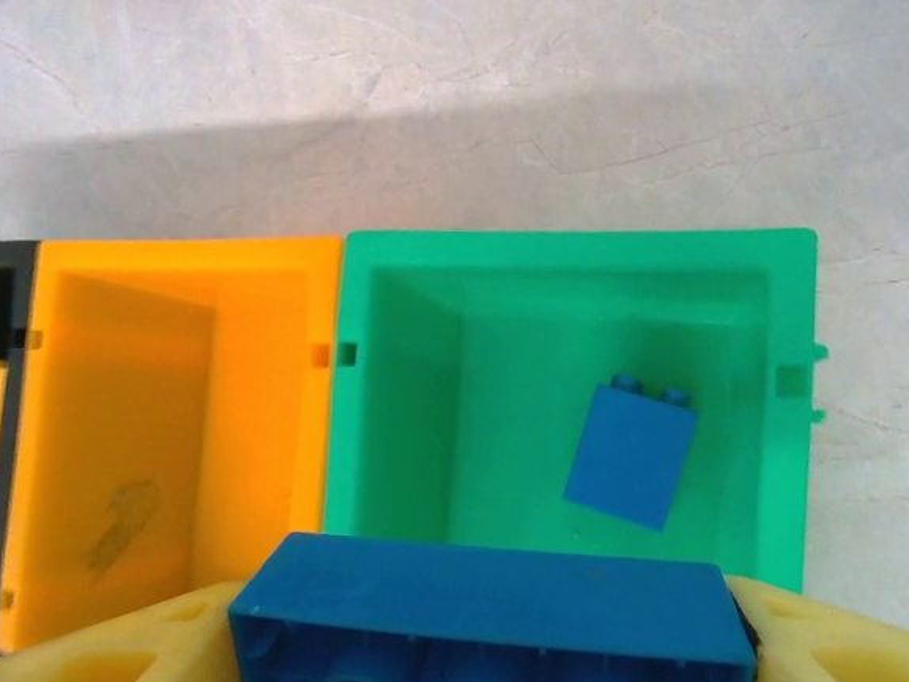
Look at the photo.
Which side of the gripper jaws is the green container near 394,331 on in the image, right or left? left
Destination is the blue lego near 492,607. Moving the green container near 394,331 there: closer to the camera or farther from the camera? closer
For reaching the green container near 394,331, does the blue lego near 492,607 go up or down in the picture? up
